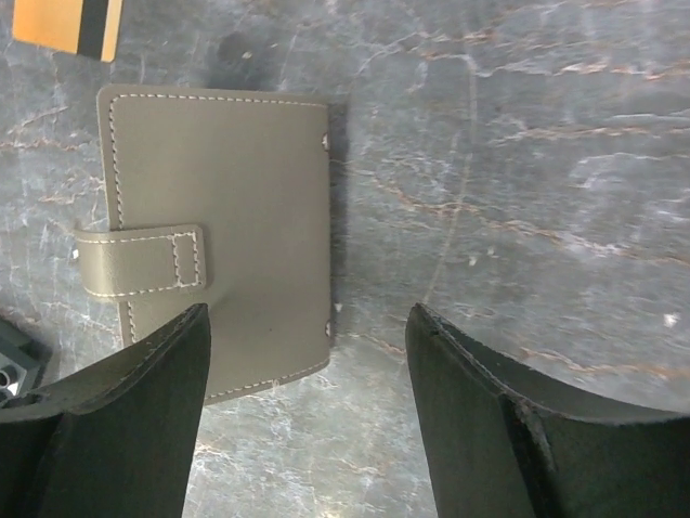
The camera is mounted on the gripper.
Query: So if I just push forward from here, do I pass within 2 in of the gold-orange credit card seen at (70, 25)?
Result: nope
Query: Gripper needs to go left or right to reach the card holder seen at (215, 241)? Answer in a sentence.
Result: With respect to the fingers, the card holder seen at (215, 241) is located on the left.
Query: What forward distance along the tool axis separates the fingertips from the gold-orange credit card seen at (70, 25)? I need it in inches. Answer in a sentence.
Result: To be level with the gold-orange credit card seen at (70, 25), the gripper must still advance 5.0 in.
